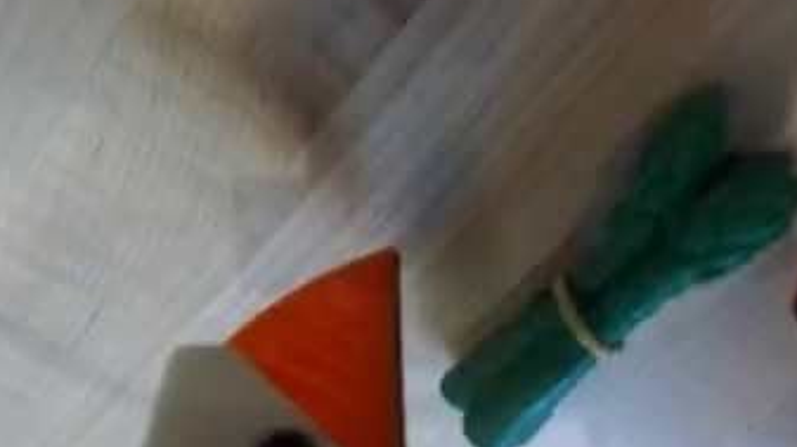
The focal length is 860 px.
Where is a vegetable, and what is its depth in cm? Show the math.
Pixel: (625, 273)
Opposite edges: (464, 432), (745, 151)
Span in the image = √((745 − 464)² + (432 − 151)²) = 397 px
Real span ≈ 9.0 cm
Distance from the camera = focal length × real span / span in the image = 860 × 9.0 / 397 = 19.5 cm
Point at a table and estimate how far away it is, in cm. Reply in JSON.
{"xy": [76, 284], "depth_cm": 22.0}
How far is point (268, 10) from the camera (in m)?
0.181
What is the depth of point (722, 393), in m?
0.224
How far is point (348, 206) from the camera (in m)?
0.203
